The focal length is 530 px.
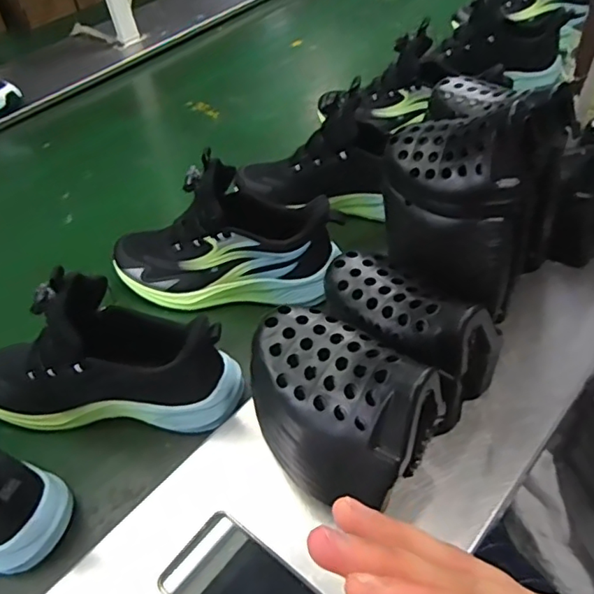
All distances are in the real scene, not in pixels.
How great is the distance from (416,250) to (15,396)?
419 millimetres

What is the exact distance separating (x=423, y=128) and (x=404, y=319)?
176mm

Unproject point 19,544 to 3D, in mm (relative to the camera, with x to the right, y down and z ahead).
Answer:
(-220, 196, 423)

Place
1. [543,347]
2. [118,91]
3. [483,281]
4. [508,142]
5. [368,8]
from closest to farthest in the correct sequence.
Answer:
[508,142] < [483,281] < [543,347] < [118,91] < [368,8]

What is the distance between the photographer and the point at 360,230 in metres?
0.707

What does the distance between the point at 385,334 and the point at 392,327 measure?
0.034 feet

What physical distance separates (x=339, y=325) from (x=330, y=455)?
0.099m

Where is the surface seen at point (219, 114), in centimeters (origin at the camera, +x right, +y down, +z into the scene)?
(-13.8, -32.6, 95.9)

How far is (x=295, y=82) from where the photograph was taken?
1.003 metres

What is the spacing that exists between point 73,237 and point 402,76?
523 mm

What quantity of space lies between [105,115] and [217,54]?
273mm

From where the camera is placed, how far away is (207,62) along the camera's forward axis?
1100mm

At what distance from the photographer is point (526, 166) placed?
0.424m

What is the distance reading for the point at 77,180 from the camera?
2.824 feet

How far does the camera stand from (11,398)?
531mm

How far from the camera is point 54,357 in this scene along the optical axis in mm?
481

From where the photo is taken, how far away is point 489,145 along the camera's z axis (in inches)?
16.14

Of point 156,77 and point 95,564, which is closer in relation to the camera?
point 95,564

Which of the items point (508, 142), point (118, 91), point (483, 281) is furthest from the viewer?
point (118, 91)

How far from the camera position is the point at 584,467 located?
87.5 centimetres

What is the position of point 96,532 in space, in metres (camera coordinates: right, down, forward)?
(-0.180, 0.211, 0.480)

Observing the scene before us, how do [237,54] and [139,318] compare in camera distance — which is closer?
[139,318]

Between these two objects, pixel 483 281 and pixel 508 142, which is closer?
pixel 508 142
